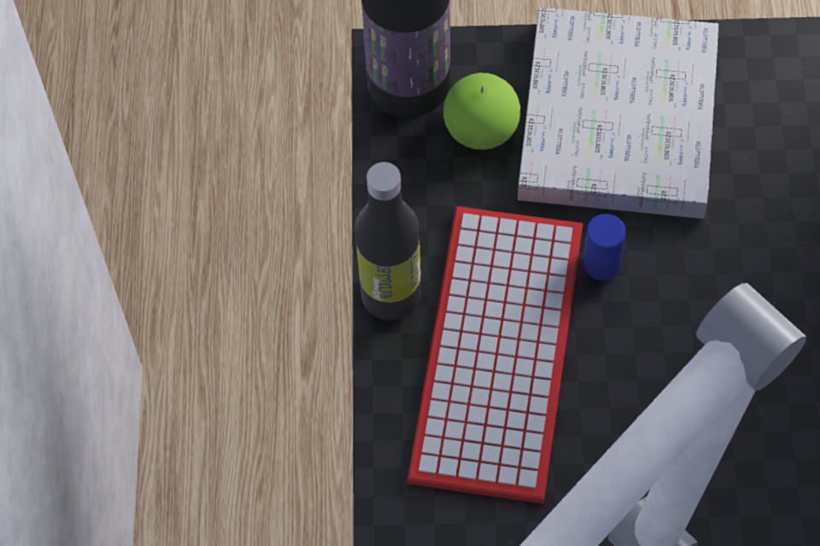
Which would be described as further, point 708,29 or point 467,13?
point 467,13

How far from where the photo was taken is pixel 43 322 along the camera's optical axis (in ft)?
6.932

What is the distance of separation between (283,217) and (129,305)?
277 mm

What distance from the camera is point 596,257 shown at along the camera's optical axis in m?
1.850

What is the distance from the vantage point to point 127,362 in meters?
2.693

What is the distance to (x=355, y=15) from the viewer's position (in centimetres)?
311.9

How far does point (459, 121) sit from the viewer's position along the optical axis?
75.34 inches

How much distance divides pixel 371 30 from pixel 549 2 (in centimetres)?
129.9

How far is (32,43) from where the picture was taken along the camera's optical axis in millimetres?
3106

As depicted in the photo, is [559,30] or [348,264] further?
[348,264]

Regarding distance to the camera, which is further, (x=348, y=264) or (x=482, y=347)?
(x=348, y=264)

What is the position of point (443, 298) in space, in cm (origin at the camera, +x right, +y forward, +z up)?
(3.3, 186.8, -2.5)

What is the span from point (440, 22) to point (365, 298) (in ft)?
0.926

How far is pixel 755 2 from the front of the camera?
3.115 meters

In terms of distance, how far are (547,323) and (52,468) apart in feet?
2.103

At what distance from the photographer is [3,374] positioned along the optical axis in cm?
191.3

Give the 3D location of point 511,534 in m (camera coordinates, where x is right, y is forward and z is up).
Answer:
(0.095, 1.767, -0.246)
